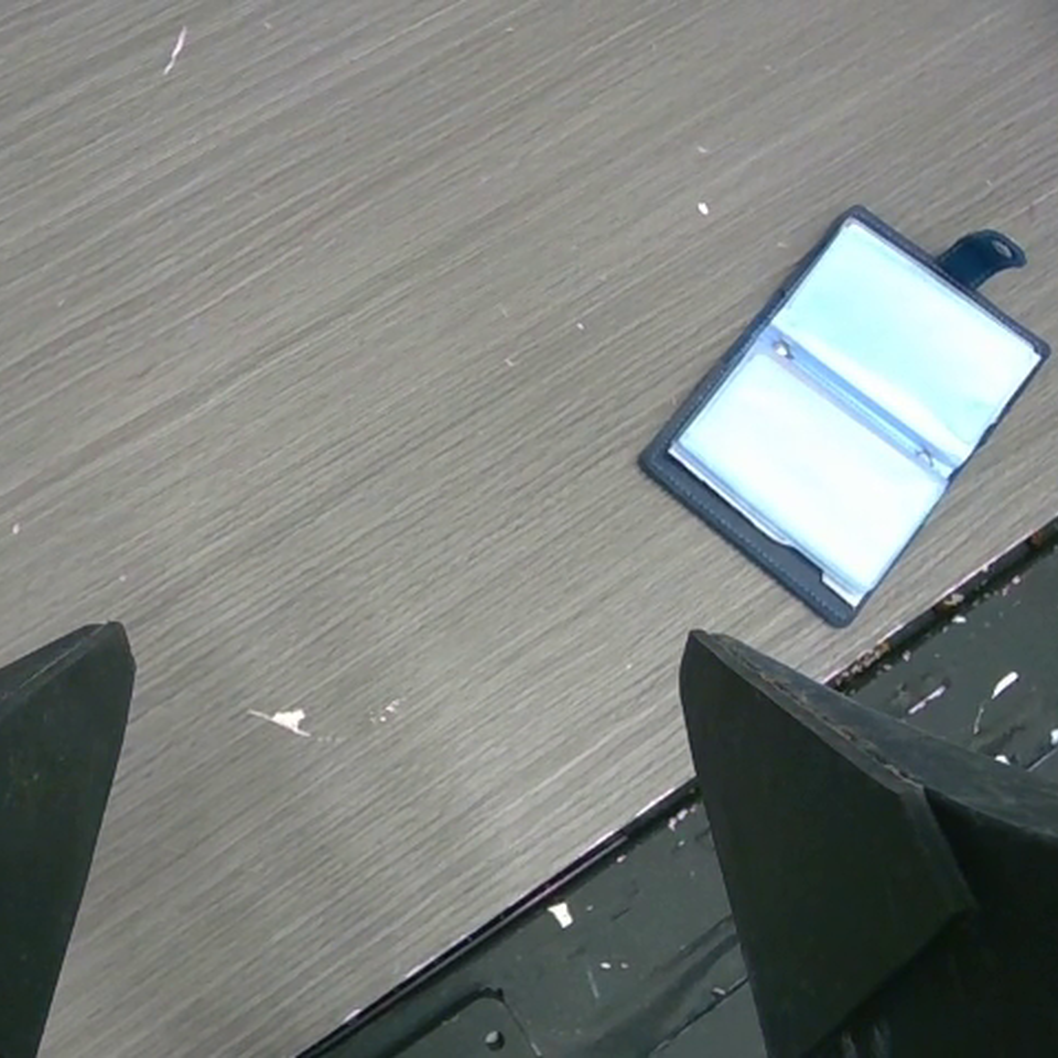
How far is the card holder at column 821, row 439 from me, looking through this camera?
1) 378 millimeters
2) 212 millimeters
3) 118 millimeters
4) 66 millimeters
1
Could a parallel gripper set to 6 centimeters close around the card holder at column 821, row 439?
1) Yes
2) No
2
